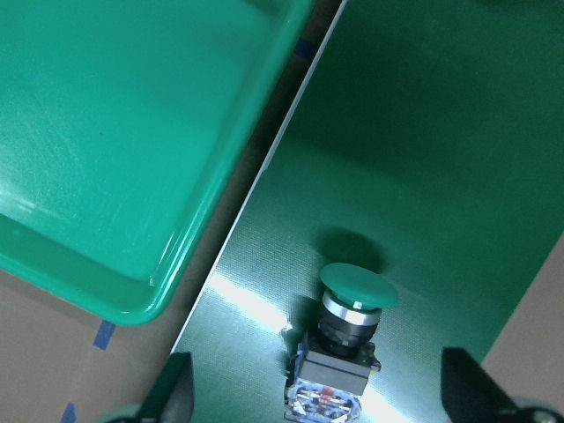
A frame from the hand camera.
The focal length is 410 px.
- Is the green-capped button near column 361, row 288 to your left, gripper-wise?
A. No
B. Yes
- A
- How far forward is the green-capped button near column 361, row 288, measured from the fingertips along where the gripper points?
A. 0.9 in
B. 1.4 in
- B
